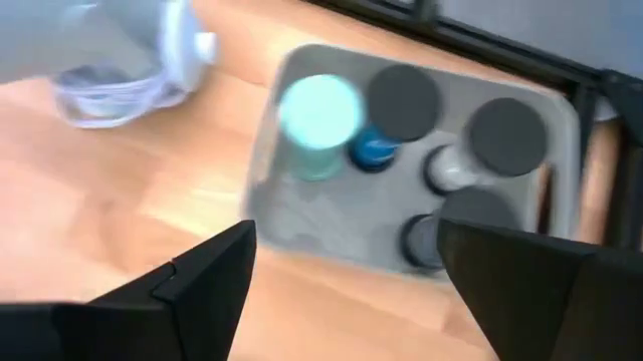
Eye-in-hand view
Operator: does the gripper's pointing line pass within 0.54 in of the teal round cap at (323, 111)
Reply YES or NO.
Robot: NO
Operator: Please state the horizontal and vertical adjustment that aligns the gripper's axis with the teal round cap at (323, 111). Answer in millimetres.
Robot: left by 9 mm, up by 27 mm
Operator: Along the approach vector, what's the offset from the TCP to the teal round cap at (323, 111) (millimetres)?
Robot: around 88 mm
